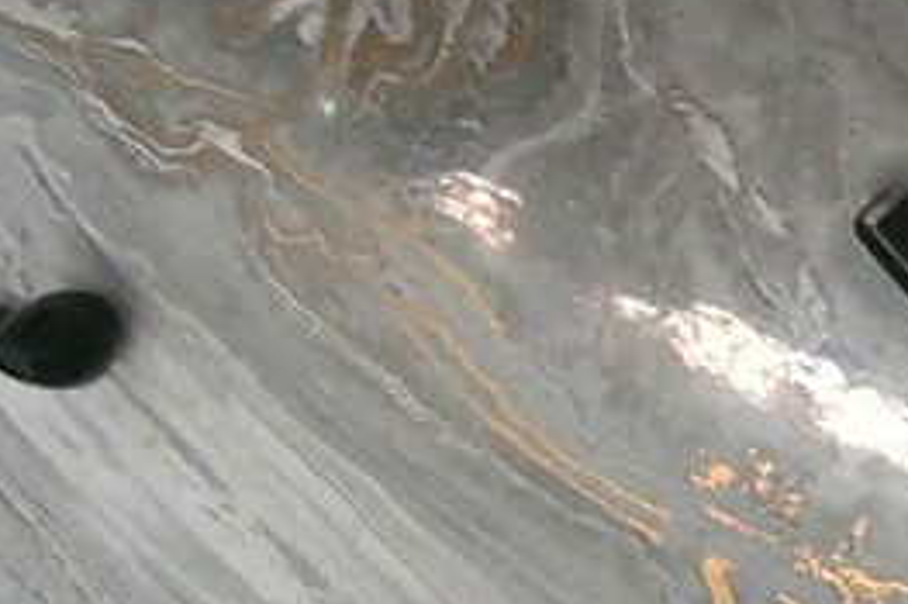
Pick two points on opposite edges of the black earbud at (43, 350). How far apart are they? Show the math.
Real size ~ 1.2 cm
Edge pixels: (43, 298), (43, 384)
Size in the image = 384 - 298 = 86 px
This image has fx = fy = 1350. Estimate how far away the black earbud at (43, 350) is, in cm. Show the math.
Distance from the camera = focal length * real size / size in the image = 1350 * 1.2 / 86 = 18.8 cm
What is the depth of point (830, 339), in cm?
13.7
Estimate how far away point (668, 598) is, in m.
0.156
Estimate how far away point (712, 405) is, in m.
0.146
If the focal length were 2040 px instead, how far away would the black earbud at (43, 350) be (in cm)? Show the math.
Distance from the camera = focal length * real size / size in the image = 2040 * 1.2 / 86 = 28.5 cm
